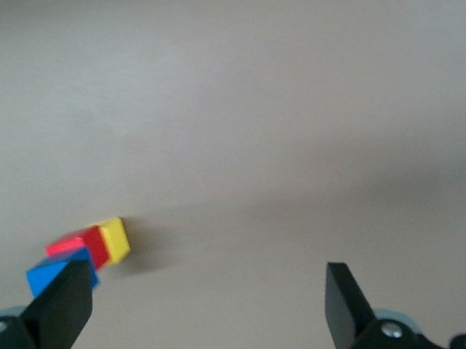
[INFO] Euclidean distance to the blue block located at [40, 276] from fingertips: 13.6 inches.
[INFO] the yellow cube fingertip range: 16.0 inches.
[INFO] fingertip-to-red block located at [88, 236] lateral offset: Left by 6.7 inches.
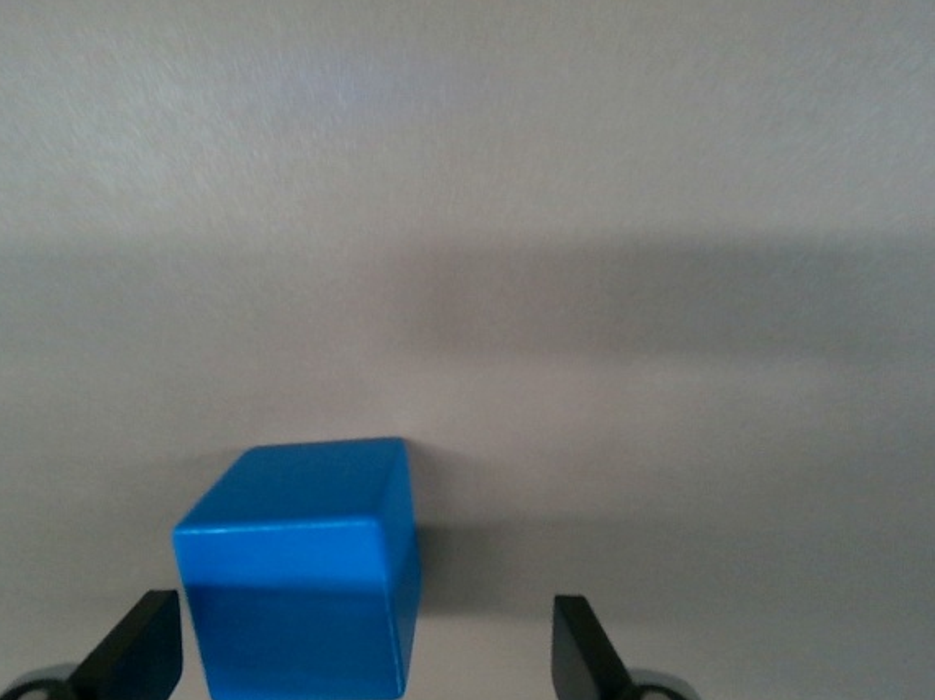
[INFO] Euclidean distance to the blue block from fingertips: 1.4 inches.
